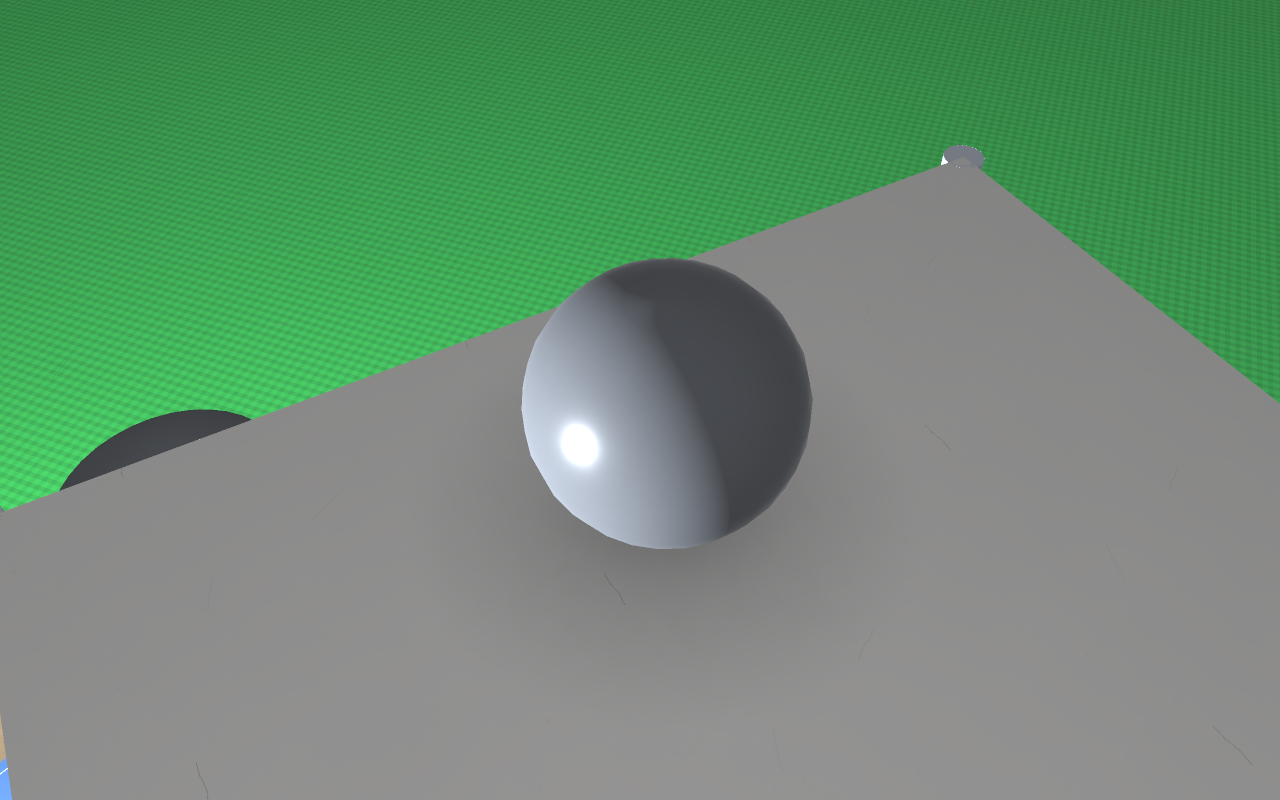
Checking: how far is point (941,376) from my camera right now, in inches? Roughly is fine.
12 inches
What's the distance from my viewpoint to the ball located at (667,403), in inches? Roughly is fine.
8 inches
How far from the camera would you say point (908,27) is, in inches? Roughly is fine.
59 inches
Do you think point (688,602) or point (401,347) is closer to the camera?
point (688,602)
